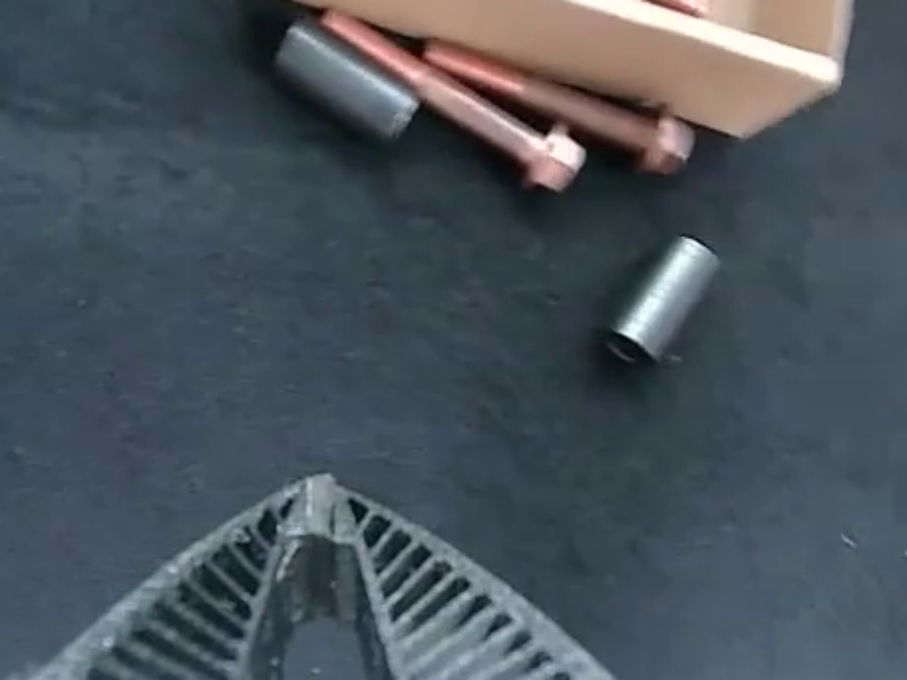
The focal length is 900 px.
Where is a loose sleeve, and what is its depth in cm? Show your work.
Position in the image: (663, 299)
Edge pixels: (637, 285), (687, 317)
Apparent span = √((687 - 637)² + (317 - 285)²) = 59 px
Physical span ≈ 1.6 cm
Depth = focal length × physical span / apparent span = 900 × 1.6 / 59 = 24.4 cm
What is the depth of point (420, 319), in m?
0.230
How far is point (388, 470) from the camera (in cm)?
22.4
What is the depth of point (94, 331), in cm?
20.9
